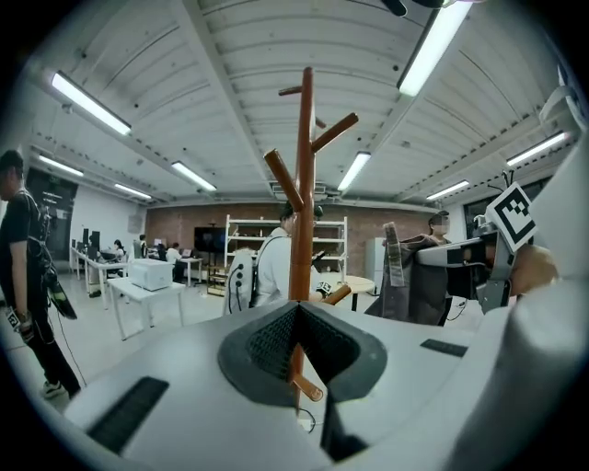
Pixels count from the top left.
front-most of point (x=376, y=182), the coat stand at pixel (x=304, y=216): coat stand at pixel (x=304, y=216)
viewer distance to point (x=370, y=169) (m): 2.5
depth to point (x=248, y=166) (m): 2.6
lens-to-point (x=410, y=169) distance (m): 2.3
